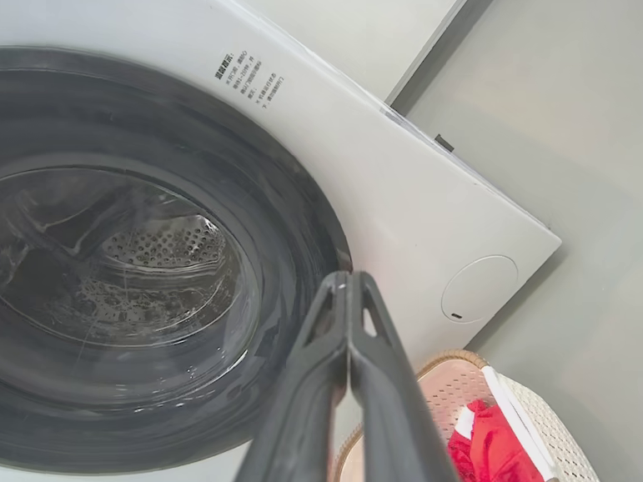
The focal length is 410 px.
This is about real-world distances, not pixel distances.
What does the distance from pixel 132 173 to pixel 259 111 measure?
0.410ft

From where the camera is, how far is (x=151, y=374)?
0.515 metres

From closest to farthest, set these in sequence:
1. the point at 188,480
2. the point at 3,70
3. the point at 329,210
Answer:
the point at 3,70 → the point at 329,210 → the point at 188,480

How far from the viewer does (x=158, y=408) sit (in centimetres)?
51.4

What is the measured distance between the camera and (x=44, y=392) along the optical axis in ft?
1.586

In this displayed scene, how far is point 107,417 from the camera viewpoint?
50.8 centimetres

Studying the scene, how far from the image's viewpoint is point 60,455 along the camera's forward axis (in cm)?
49.9

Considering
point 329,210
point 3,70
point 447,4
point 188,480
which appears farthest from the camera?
point 447,4

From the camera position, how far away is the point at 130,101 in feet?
1.100

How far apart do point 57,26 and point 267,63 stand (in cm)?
14.5

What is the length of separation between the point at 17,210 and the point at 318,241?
27.0cm

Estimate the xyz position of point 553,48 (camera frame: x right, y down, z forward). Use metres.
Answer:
(0.423, -0.351, 0.737)

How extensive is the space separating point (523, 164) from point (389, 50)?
0.421m

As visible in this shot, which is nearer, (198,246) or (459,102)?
(198,246)

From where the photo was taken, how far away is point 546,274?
0.549 meters

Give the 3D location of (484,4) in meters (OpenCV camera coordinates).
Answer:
(0.394, -0.568, 0.997)

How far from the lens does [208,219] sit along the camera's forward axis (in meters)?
0.444

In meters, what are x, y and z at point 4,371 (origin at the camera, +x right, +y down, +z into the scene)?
(-0.337, 0.140, 0.461)

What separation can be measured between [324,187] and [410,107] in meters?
0.761

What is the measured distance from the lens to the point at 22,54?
0.312 m

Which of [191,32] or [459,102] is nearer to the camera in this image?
[191,32]

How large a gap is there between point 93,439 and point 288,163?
41.4 centimetres

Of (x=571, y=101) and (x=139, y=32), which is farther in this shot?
(x=571, y=101)
